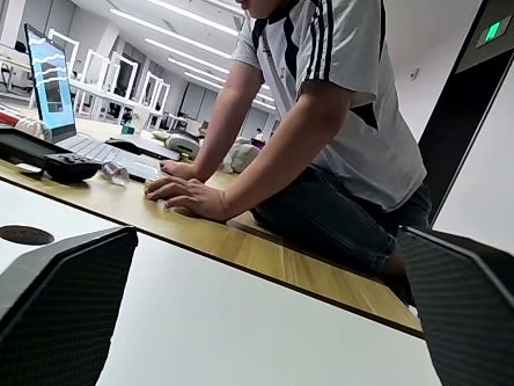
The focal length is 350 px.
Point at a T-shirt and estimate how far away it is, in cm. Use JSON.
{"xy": [329, 37], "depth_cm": 71.5}
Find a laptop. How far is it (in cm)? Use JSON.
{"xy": [46, 55], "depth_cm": 78.9}
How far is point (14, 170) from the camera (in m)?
0.55
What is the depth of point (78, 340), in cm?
7.4
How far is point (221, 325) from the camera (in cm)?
32.8
